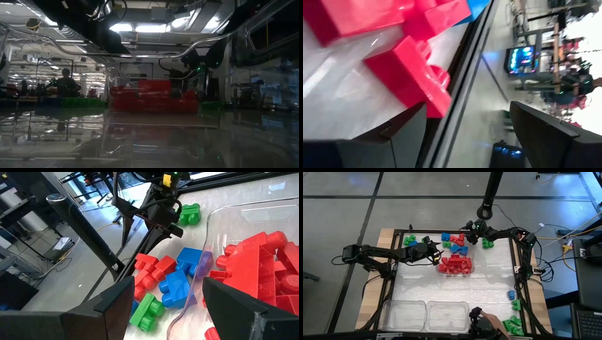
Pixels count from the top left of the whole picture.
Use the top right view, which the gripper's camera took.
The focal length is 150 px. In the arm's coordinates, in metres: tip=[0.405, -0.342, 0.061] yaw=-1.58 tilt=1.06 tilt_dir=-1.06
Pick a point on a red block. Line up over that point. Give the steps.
Red block: pixel (410, 76)
Spot straight below the gripper: (439, 107)
Error right in the image ≈ -0.028 m
Error up in the image ≈ 0.023 m
Image right, in the arm's axes = (cos(yaw), sin(yaw)) = (cos(-1.58), sin(-1.58)) = (-0.009, -1.000)
Image up, in the arm's axes = (-sin(yaw), cos(yaw)) = (1.000, -0.009)
Move = error right × image right + error up × image up = -0.028 × (-0.009, -1.000) + 0.023 × (1.000, -0.009) = (0.023, 0.028) m
New position = tip + move = (0.405, -0.342) + (0.023, 0.028) = (0.428, -0.314) m
Length of the move = √(0.023² + 0.028²) = 0.036 m
Lined up before moving (within 0.02 m)? 0.036 ≥ 0.02, so no
